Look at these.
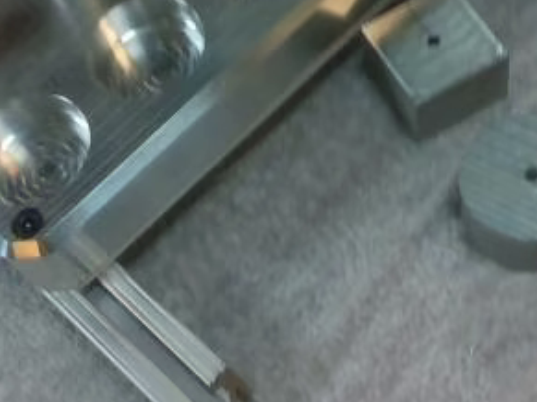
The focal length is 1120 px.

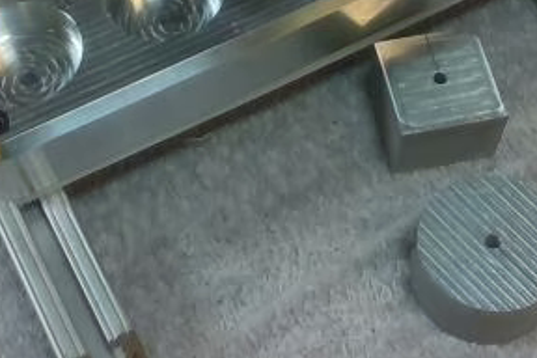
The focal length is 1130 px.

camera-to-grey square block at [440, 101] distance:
0.394 meters
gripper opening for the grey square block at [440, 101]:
0.042 meters
